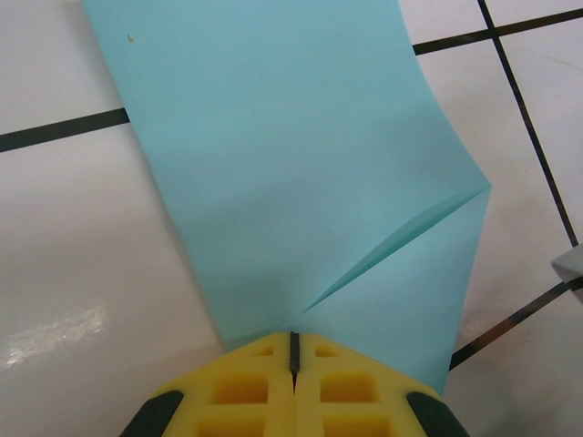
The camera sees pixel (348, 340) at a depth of 102 mm.
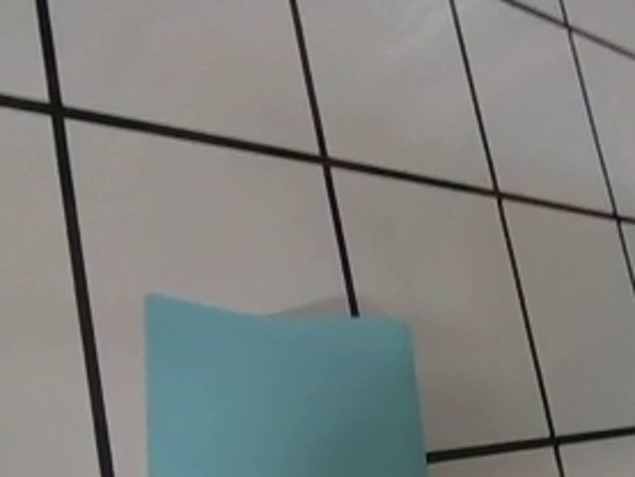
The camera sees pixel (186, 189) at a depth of 257 mm.
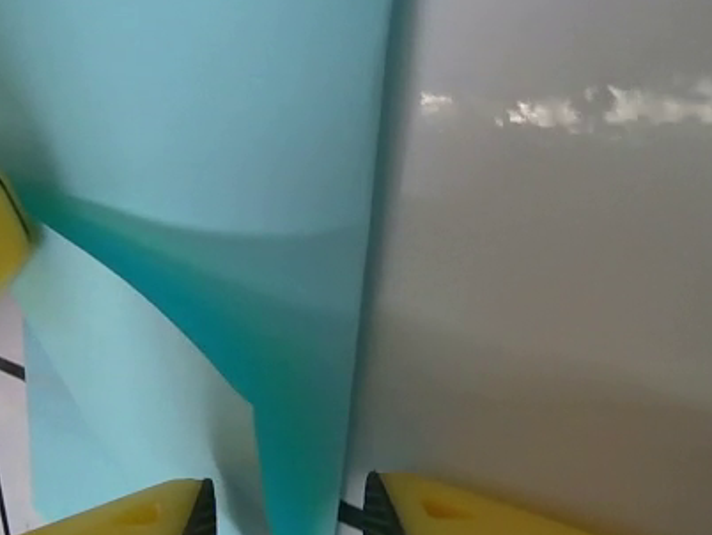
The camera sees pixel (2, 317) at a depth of 162 mm.
